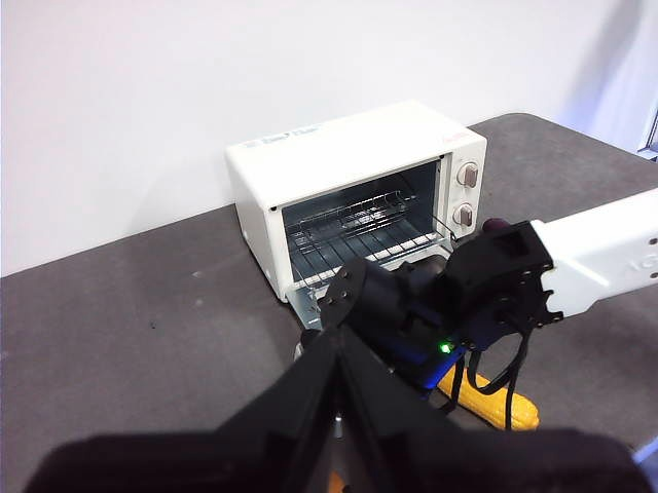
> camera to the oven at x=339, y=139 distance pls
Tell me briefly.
Close to 28.6 inches.
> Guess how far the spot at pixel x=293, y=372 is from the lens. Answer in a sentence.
I'd say 4.0 inches.
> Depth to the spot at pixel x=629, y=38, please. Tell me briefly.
About 53.8 inches from the camera.
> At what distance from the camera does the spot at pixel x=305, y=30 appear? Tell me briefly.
Somewhere near 34.8 inches.
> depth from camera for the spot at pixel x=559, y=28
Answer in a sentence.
Its depth is about 47.3 inches.
